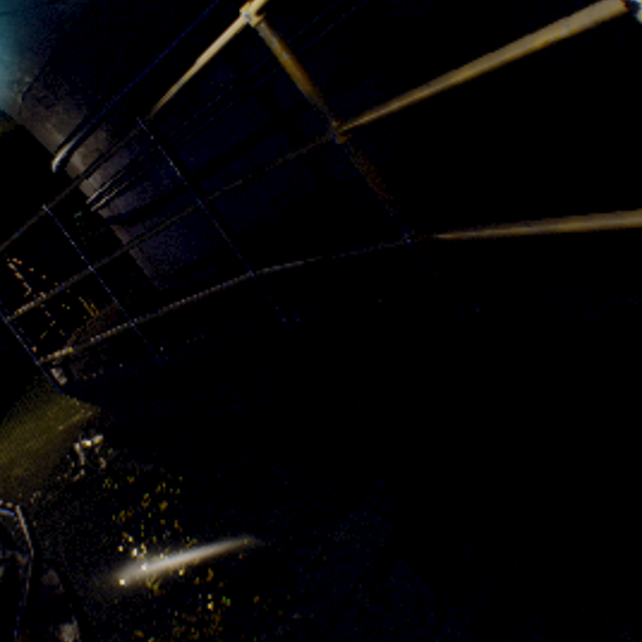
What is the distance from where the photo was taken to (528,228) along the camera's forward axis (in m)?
2.21

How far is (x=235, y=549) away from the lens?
451 centimetres

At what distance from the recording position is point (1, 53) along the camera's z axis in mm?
5789

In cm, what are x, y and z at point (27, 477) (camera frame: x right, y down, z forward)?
(-343, 183, 869)

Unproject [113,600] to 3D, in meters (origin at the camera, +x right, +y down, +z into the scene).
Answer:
(-1.31, 1.71, 4.83)

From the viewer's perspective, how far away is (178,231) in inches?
249

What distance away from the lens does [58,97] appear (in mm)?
5970

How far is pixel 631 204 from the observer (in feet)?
8.84

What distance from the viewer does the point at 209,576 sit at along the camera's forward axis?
14.5 ft

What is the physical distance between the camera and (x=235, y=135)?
5.40 meters

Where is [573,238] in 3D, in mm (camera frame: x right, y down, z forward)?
(781, -288, 2727)

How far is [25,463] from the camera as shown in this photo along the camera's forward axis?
9379 millimetres
